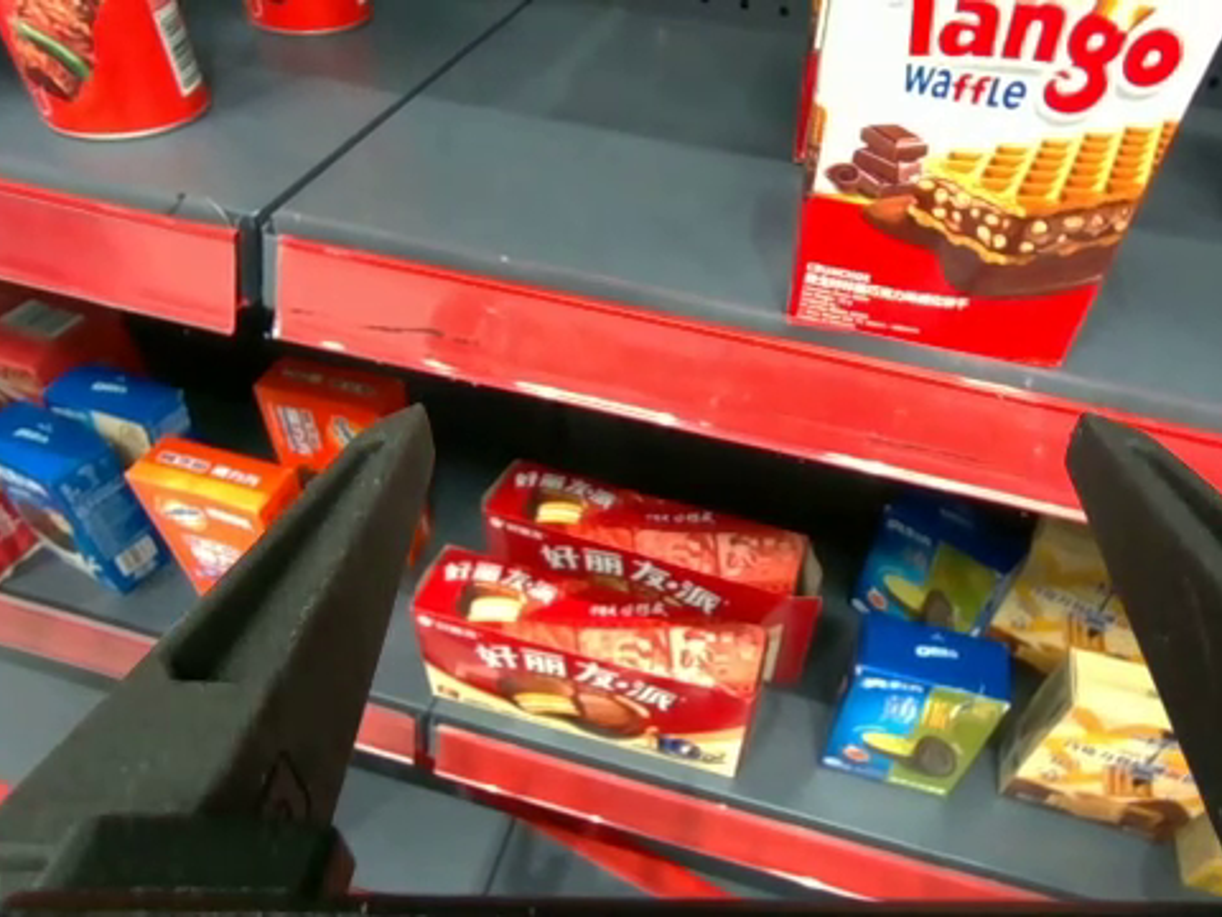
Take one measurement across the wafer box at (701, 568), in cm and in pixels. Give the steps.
True span ≈ 25.7 cm
Opposite edges: (502, 479), (815, 619)
Span in the image = √((815 − 502)² + (619 − 479)²) = 343 px
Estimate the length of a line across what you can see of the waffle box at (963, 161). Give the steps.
True span ≈ 9.8 cm
Opposite edges: (821, 145), (1148, 184)
Span in the image = √((1148 − 821)² + (184 − 145)²) = 329 px
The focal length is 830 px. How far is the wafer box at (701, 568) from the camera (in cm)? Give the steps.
Depth = focal length × true span / span in the image = 830 × 25.7 / 343 = 62.2 cm
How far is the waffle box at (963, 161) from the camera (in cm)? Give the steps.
Depth = focal length × true span / span in the image = 830 × 9.8 / 329 = 24.7 cm
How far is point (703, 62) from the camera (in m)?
0.455
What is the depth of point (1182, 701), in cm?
9.9
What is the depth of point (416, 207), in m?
0.324
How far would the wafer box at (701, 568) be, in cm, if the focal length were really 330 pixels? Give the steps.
Depth = focal length × true span / span in the image = 330 × 25.7 / 343 = 24.7 cm
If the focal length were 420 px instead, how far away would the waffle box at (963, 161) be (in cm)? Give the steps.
Depth = focal length × true span / span in the image = 420 × 9.8 / 329 = 12.5 cm
